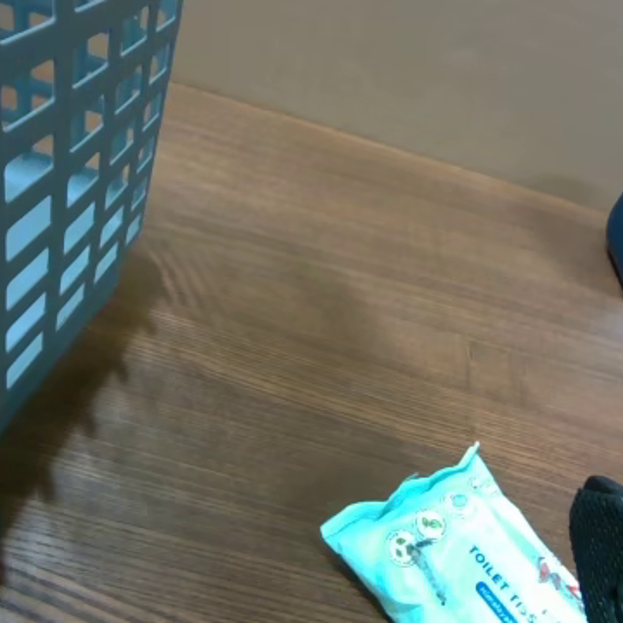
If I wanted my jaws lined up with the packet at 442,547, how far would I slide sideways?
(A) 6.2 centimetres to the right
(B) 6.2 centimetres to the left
A

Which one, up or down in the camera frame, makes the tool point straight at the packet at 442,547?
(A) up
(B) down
B

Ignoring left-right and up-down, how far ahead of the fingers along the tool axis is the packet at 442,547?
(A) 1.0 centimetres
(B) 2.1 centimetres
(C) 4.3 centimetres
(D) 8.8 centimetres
D

